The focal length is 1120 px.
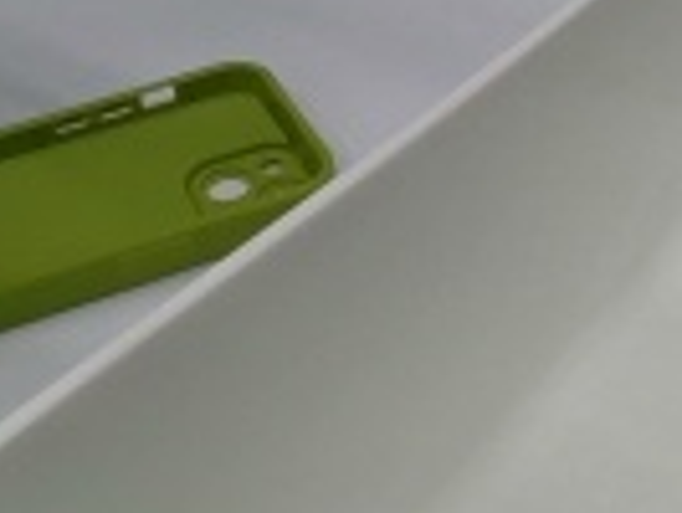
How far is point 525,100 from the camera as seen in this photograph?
199 mm

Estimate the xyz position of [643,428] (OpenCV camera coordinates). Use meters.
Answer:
(0.065, 0.036, 0.243)

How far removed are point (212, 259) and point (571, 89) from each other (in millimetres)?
124

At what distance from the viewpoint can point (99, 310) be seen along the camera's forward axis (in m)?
0.290

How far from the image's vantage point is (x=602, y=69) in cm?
21.8

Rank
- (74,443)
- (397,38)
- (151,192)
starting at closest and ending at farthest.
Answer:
(74,443) → (151,192) → (397,38)

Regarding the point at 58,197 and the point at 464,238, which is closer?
the point at 464,238

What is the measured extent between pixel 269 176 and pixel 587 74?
129 millimetres

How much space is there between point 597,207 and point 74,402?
13.6 centimetres

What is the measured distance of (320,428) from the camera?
18.8 centimetres

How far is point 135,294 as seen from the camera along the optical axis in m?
0.293

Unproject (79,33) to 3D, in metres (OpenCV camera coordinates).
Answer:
(-0.096, -0.082, 0.402)

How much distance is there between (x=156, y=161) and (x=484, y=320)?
146mm

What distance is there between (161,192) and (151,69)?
7.4cm

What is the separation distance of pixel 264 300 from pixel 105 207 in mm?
166

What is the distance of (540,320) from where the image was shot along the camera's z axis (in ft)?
0.791

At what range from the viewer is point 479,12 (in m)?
0.388

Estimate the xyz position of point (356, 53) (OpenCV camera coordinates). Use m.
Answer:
(0.005, -0.069, 0.373)

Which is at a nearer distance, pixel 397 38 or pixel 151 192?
pixel 151 192

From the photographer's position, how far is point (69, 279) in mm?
287

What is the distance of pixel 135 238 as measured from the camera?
12.06 inches

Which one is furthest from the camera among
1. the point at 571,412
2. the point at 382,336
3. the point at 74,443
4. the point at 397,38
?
the point at 397,38

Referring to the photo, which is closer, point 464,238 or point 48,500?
point 48,500
